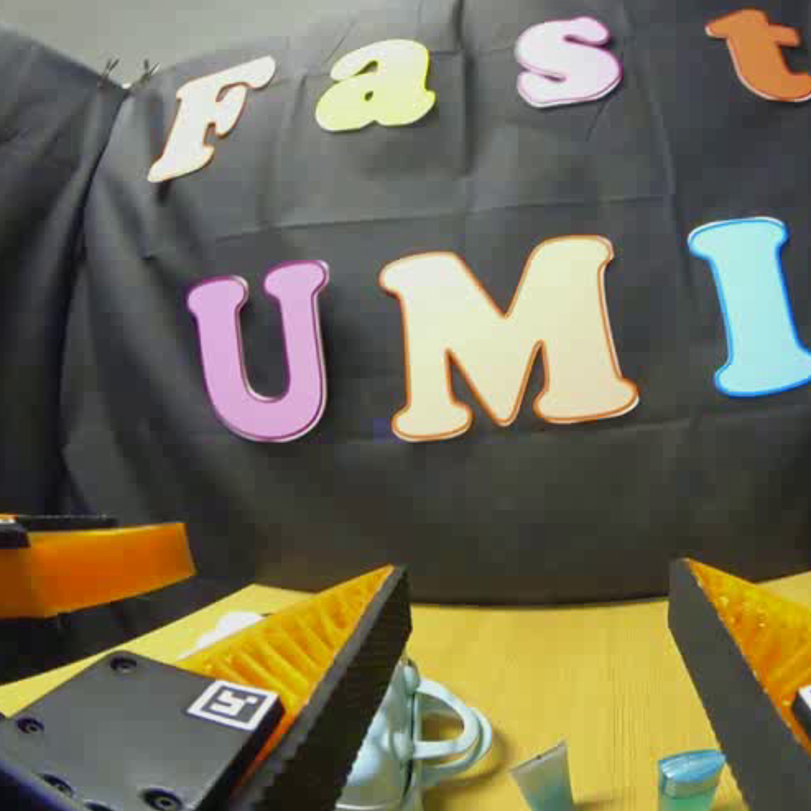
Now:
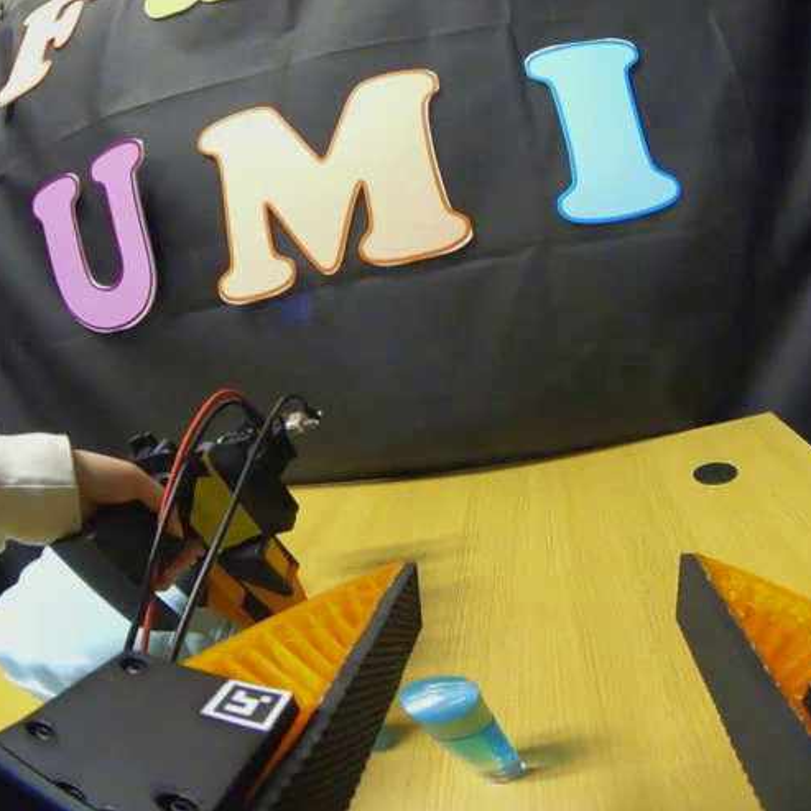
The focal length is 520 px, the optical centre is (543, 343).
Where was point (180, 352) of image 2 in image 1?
[334, 473]
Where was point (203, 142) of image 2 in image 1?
[385, 277]
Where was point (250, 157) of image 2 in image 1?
[434, 301]
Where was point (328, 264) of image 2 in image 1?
[504, 416]
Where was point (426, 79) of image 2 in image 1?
[602, 247]
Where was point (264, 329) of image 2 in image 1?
[425, 463]
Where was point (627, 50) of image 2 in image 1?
[778, 229]
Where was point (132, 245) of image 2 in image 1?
[303, 366]
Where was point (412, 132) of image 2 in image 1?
[588, 299]
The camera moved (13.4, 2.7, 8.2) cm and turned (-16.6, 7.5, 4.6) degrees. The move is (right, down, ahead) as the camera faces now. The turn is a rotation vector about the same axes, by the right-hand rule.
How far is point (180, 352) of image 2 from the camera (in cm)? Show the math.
Same point in image 1: (334, 473)
Lens distortion: too large to triangulate
Estimated depth ~ 65.7 cm
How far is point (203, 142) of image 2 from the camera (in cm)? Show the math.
Same point in image 1: (385, 277)
Lens distortion: too large to triangulate
Estimated depth ~ 59.9 cm
